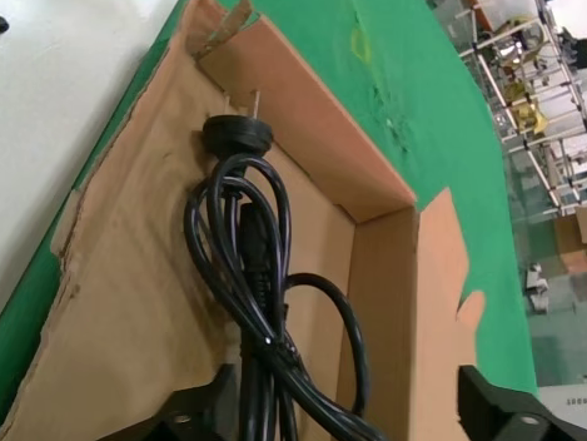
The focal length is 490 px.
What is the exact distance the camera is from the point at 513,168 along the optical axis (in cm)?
428.1

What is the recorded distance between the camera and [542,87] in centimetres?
436.5

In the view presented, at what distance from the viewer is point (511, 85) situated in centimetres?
436.5

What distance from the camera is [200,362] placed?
23.2cm

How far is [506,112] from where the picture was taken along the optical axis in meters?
4.20

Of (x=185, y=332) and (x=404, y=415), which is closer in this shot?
(x=185, y=332)

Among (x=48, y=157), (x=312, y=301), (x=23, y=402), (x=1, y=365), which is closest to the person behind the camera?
(x=23, y=402)

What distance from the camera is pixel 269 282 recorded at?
247 millimetres

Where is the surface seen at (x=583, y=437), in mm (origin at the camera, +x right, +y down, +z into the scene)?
(65, 49, 109)

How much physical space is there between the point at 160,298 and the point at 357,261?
0.17 meters

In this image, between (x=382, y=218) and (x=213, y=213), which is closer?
(x=213, y=213)

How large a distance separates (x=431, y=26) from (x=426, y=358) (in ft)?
1.78

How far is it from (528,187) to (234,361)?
4808 mm

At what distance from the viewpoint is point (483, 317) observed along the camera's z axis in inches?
21.11

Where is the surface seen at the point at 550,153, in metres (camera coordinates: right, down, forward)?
(2.596, -0.675, 4.804)

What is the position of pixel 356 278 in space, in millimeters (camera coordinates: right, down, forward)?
(44, 41, 347)

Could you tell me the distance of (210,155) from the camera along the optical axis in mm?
272

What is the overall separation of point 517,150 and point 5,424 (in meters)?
4.95

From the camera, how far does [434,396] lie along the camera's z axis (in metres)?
0.33

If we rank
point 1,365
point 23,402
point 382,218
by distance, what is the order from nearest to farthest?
point 23,402 → point 1,365 → point 382,218

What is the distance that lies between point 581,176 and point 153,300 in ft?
18.43

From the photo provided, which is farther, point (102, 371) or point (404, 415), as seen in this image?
point (404, 415)

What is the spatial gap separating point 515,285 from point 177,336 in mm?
559
